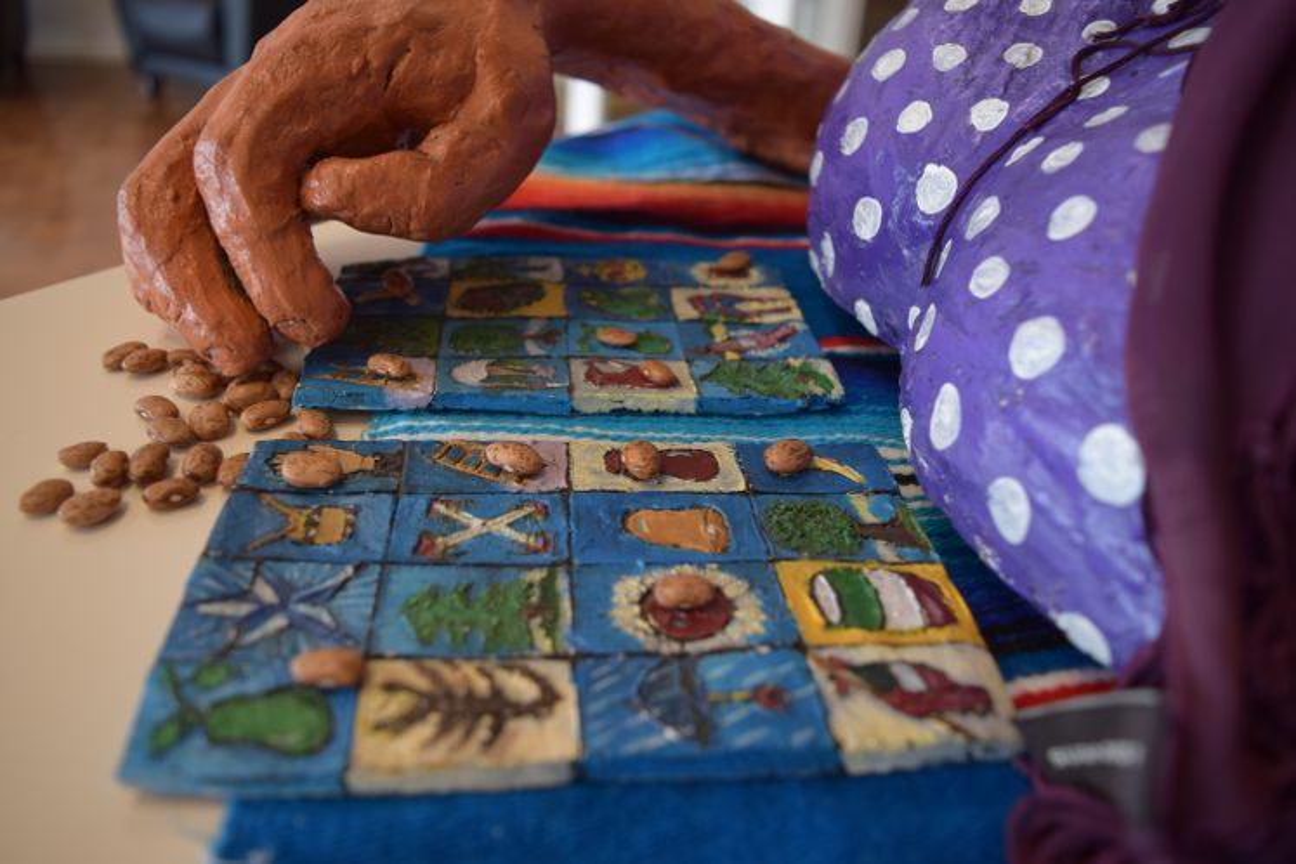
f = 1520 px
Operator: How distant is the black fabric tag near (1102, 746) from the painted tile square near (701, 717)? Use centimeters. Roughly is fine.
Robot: 7 cm
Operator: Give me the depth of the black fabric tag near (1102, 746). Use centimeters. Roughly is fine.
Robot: 26 cm
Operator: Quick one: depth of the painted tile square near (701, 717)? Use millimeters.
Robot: 281 mm
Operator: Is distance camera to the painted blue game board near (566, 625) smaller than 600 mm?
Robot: yes
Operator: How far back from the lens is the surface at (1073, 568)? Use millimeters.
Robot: 281 mm
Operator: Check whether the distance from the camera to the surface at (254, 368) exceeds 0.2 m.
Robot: yes
